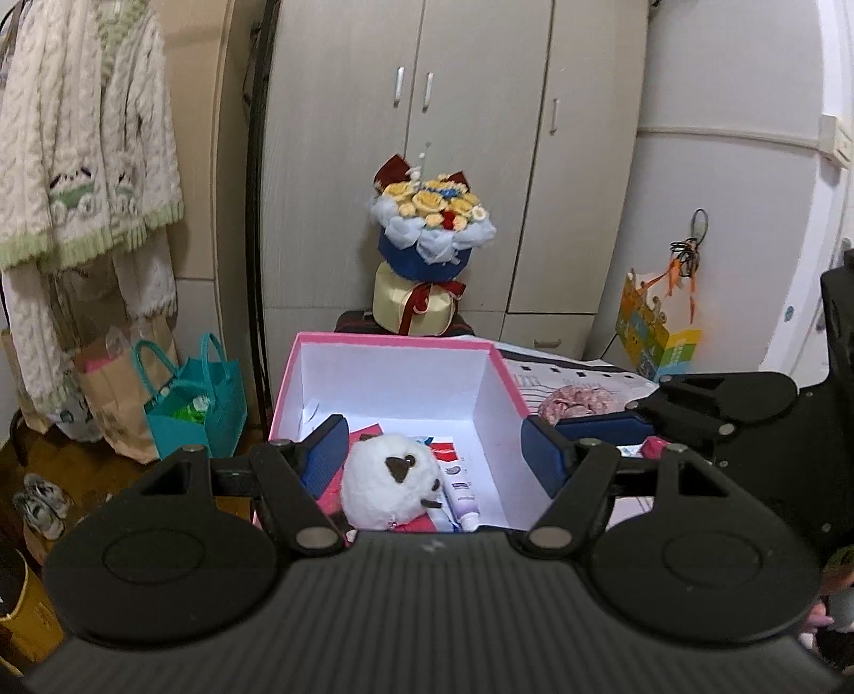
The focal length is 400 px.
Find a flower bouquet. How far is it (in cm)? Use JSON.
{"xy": [431, 222], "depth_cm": 74.8}
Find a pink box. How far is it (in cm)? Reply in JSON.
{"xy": [413, 386], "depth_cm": 42.9}
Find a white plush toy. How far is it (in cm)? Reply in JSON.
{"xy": [389, 478], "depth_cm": 26.4}
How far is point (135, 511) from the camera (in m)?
0.055
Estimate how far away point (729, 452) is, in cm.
11.8
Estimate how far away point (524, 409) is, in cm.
33.6
